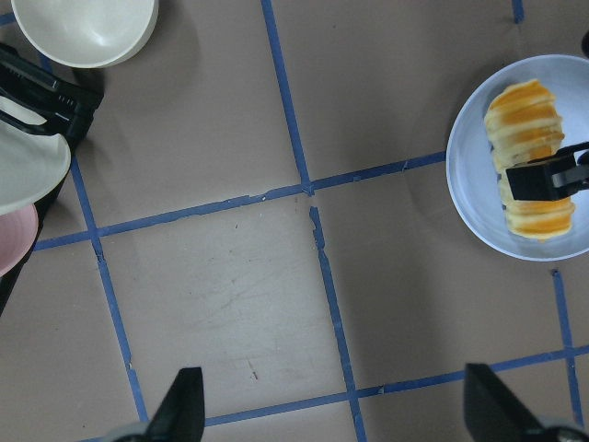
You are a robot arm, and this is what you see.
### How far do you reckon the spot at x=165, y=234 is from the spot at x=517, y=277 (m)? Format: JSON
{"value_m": 0.389}

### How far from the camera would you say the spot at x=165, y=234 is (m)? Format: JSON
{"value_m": 0.475}

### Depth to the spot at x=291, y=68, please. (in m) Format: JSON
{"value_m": 0.446}

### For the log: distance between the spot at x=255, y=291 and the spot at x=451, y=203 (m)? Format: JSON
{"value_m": 0.235}

